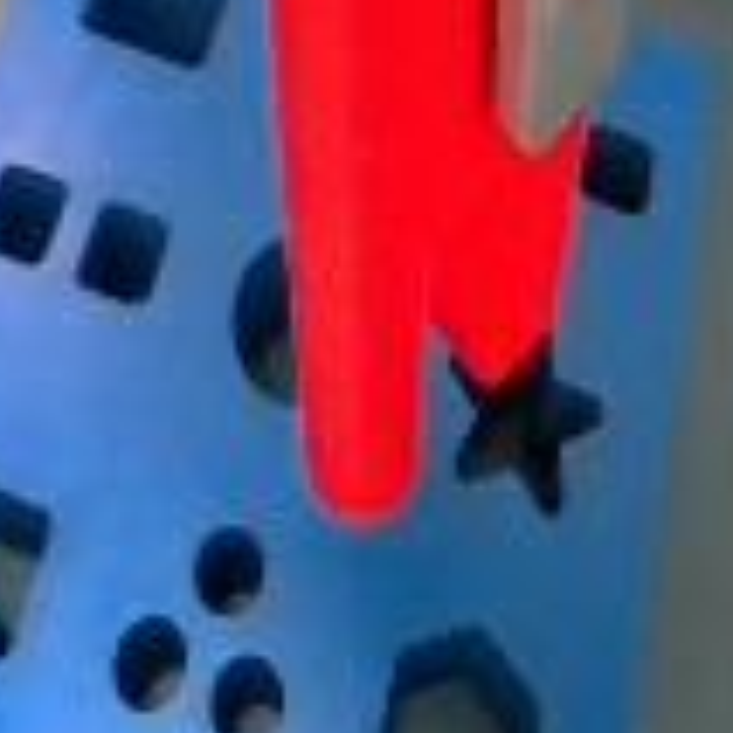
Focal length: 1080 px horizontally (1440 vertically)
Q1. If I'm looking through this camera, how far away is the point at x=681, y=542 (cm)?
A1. Maybe 35.2 cm.

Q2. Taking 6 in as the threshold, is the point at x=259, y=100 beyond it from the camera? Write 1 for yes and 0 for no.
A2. 1

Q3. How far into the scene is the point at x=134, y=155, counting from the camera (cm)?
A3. The point at x=134, y=155 sits about 33.2 cm away.

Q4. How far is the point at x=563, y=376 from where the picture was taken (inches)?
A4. Looks like 12.4 in.

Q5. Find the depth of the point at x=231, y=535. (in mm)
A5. About 301 mm from the camera.

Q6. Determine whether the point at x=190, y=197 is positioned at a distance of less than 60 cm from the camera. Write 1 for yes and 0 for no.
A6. 1

